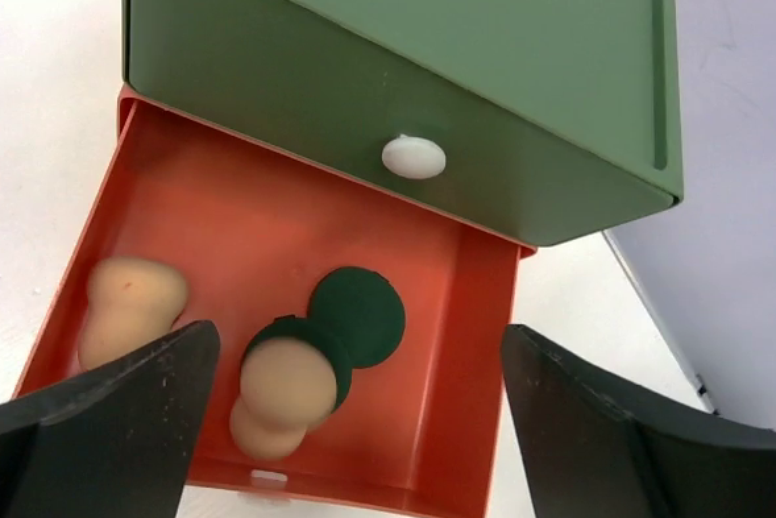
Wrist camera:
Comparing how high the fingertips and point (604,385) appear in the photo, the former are higher.
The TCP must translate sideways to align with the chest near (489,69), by 3.7 centimeters to the right.
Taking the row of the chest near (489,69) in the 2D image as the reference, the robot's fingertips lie below it.
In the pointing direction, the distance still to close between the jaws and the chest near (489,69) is 5.7 centimeters.
